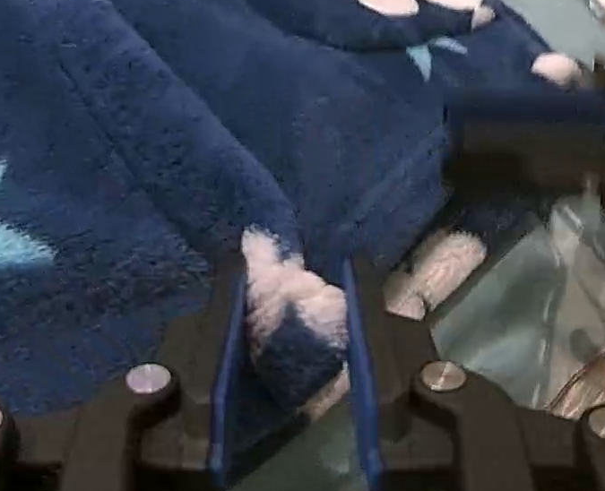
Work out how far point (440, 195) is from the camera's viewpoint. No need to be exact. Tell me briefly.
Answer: 7 inches, roughly.
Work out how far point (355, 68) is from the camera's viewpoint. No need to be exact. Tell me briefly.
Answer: 7 inches, roughly.
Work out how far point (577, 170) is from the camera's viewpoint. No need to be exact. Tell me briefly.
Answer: 5 inches, roughly.
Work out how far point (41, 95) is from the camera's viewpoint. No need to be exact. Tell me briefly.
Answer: 5 inches, roughly.
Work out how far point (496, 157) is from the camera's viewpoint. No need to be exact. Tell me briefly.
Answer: 5 inches, roughly.
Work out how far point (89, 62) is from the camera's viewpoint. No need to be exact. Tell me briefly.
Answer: 5 inches, roughly.
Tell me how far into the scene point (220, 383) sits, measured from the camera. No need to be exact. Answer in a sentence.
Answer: Point (220, 383) sits about 3 inches away.
